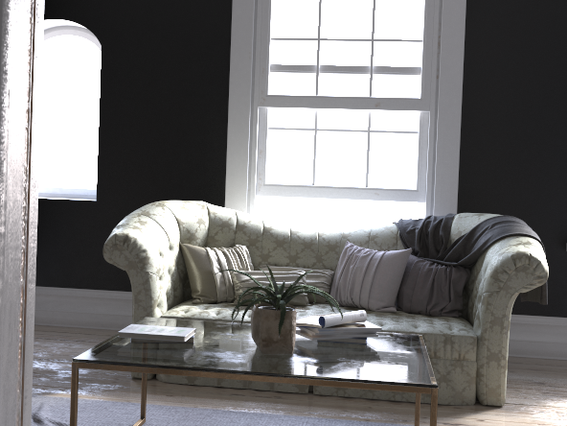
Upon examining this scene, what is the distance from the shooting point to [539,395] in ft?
18.2

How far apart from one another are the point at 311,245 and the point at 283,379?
3.02 m

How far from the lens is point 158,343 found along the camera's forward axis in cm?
379

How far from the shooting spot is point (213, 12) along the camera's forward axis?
22.9ft

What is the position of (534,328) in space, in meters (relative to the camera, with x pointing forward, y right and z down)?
(6.77, 1.97, 0.91)

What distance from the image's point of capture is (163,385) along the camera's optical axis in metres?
5.34

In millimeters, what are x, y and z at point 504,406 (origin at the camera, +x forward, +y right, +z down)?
(5230, 1337, 1170)

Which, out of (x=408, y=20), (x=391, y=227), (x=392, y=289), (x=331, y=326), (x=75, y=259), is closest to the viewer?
(x=331, y=326)

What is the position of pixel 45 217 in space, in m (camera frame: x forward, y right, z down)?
(7.20, -2.04, 0.04)

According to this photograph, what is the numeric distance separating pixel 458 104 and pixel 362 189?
1.00 meters

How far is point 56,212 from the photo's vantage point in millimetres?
7190

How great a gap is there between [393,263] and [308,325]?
2017 millimetres

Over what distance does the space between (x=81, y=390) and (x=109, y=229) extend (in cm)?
223

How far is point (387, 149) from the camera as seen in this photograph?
6.84m

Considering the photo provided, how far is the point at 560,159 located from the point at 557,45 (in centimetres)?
89

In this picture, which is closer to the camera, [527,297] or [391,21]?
[527,297]

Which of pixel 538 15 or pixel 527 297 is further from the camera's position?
pixel 538 15

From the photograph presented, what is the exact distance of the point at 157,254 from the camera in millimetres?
5565

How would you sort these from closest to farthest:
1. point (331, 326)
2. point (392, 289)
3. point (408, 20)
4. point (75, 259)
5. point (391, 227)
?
point (331, 326)
point (392, 289)
point (391, 227)
point (408, 20)
point (75, 259)

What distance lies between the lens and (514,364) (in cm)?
649

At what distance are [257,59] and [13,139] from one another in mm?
6256

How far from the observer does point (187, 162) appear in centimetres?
705

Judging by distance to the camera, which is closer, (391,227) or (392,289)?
(392,289)
